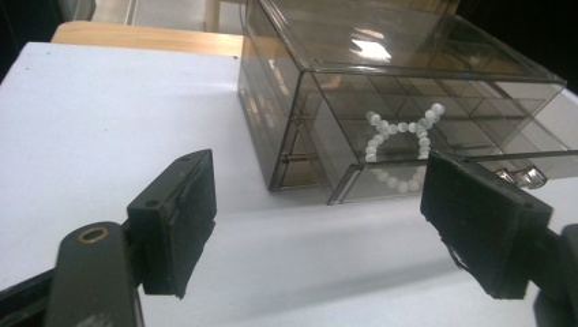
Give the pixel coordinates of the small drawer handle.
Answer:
(520, 177)

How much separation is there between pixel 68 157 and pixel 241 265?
0.149 meters

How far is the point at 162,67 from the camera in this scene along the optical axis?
0.310 metres

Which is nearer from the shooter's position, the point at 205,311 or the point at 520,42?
the point at 205,311

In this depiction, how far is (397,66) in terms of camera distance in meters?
0.185

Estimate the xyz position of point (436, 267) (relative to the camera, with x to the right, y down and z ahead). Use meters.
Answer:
(0.108, 0.076, 0.216)

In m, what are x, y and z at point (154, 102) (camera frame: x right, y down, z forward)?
(-0.123, -0.056, 0.270)

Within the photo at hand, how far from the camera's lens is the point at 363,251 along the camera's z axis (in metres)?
0.211

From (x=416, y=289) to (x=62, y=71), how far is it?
351 mm

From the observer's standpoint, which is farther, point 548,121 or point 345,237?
point 548,121

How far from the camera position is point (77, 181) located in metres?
0.200

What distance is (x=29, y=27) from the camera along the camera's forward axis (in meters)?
1.062

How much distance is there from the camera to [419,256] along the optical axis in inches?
8.59

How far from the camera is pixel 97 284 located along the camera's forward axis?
0.050m

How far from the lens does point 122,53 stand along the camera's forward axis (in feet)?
1.018

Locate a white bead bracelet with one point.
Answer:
(400, 150)

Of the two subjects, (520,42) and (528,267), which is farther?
(520,42)

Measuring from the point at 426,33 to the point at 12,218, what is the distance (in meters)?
0.324
